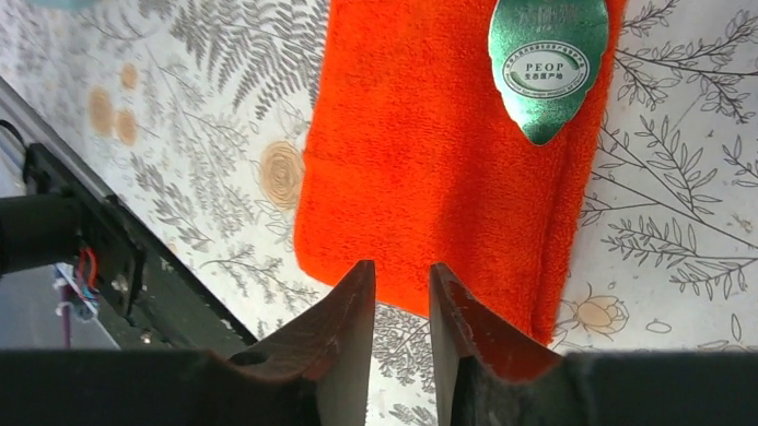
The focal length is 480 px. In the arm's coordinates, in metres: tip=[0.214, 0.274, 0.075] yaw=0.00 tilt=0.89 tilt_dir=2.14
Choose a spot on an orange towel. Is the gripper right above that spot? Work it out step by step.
Orange towel: at (432, 187)
Going straight down, the gripper lands at: (475, 237)
Error right in the picture ≈ -0.019 m
Error up in the picture ≈ 0.020 m
Picture right, in the arm's axes = (cos(yaw), sin(yaw)) = (cos(0.00), sin(0.00)) = (1.000, 0.000)
Picture up, in the arm's axes = (-sin(yaw), cos(yaw)) = (0.000, 1.000)
Move = error right × picture right + error up × picture up = -0.019 × (1.000, 0.000) + 0.020 × (0.000, 1.000) = (-0.019, 0.020) m
Target = tip + move = (0.214, 0.274) + (-0.019, 0.020) = (0.195, 0.294) m
Distance to move = √((-0.019)² + 0.020²) = 0.028 m
Lined up (within 0.02 m)? 0.028 ≥ 0.02, so no
